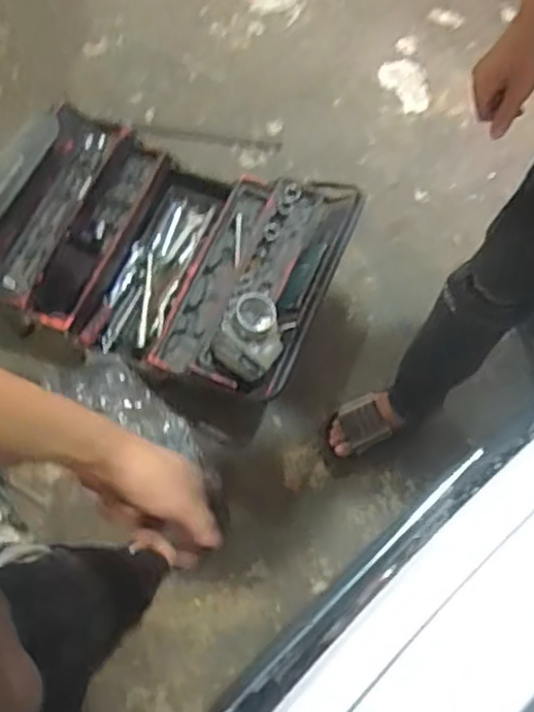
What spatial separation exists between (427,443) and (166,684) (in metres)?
0.684

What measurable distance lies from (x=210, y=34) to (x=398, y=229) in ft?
2.616

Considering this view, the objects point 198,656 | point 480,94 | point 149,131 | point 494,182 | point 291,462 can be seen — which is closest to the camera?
point 480,94

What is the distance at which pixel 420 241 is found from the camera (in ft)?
5.576

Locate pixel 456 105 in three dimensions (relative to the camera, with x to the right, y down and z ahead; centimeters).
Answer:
(44.9, -59.5, 180.6)

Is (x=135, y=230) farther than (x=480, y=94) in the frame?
Yes

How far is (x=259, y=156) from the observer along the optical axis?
1.787 meters

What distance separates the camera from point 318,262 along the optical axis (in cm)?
150.9

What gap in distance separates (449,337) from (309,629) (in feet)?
1.834

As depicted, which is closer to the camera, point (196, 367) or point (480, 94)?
point (480, 94)

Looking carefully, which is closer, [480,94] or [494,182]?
[480,94]

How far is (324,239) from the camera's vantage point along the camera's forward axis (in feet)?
5.002

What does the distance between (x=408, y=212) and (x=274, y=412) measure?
0.535 m

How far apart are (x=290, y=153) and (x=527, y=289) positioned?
2.860 feet

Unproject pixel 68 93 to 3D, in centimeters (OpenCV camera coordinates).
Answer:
(-55.8, -73.9, 211.2)

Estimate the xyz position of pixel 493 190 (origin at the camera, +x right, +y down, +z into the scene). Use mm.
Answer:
(523, -383, 1753)

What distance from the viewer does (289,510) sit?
1508mm

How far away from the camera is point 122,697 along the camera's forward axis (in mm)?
1323

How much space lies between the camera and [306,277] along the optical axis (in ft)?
4.896

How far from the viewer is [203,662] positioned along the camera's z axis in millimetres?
1375

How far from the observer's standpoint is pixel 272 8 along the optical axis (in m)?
1.970

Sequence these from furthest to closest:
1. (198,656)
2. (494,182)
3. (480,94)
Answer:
(494,182), (198,656), (480,94)

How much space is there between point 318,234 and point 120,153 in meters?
0.474
